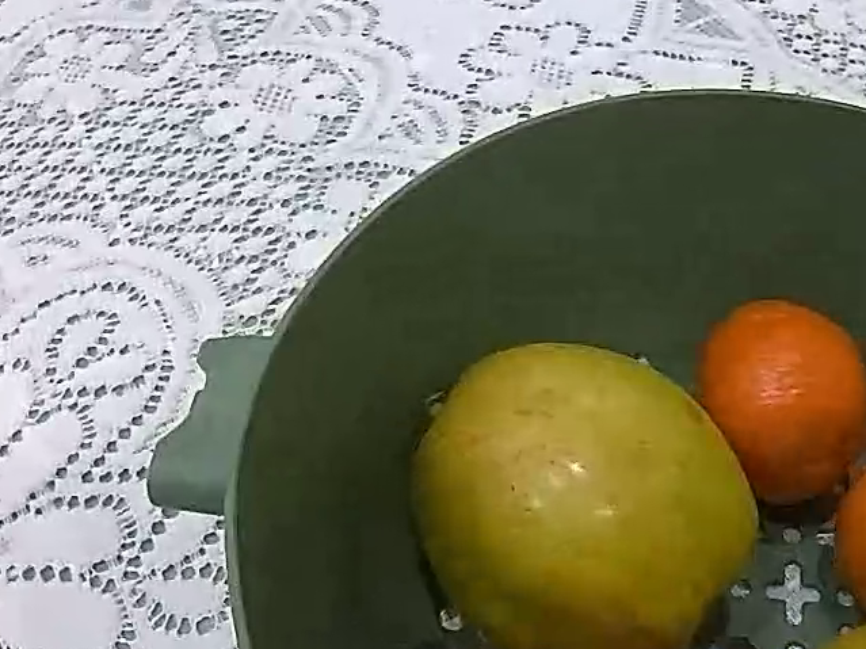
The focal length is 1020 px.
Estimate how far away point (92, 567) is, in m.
0.227
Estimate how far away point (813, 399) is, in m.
0.217
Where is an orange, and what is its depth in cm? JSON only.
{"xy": [782, 382], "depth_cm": 21.7}
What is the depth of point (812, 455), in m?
0.220
